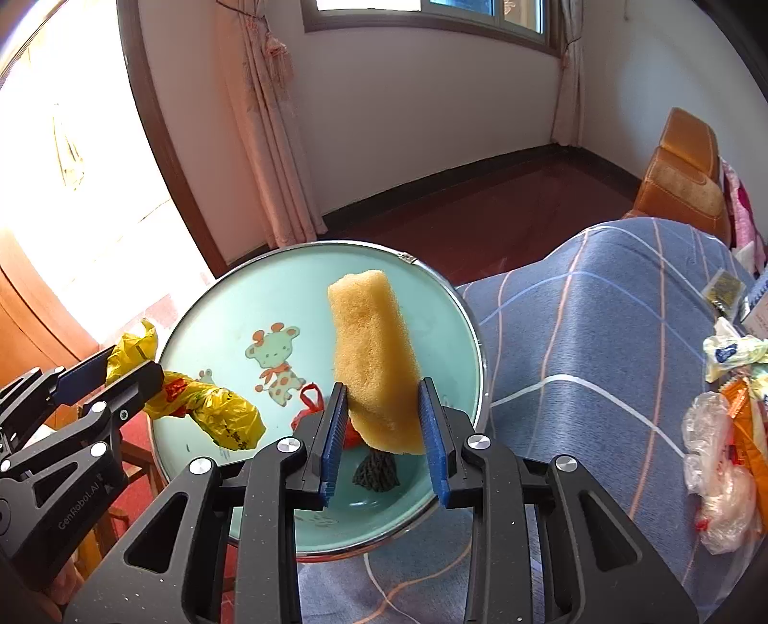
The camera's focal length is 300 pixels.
[request] Check whether the tan sponge near (372, 355) measures more than 0.07 m from side to side.
A. Yes
B. No
[reply] B
